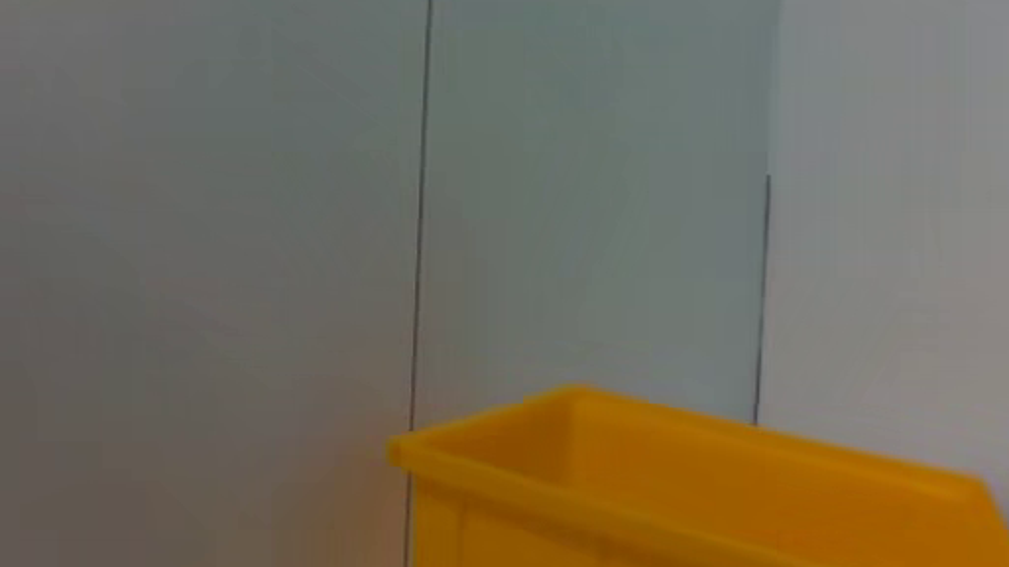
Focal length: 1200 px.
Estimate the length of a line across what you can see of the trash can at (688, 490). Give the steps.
True size ≈ 22.0 cm
Endpoints: (414, 490), (988, 490)
Apparent size = 988 − 414 = 574 px
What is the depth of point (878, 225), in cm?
84.2
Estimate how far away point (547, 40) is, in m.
0.643
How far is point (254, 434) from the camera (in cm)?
48.7
